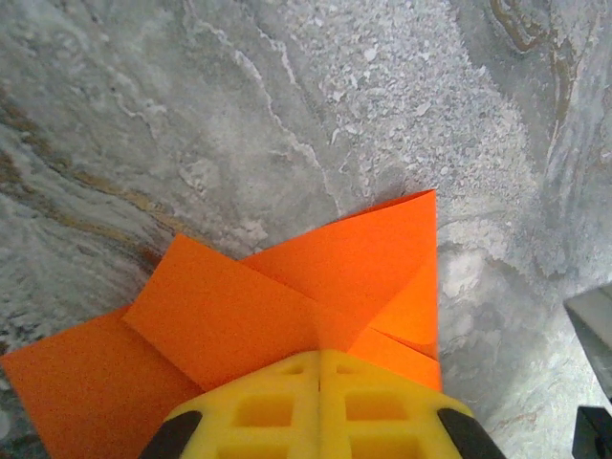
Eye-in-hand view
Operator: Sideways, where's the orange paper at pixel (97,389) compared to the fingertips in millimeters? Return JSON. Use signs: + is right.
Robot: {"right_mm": -37}
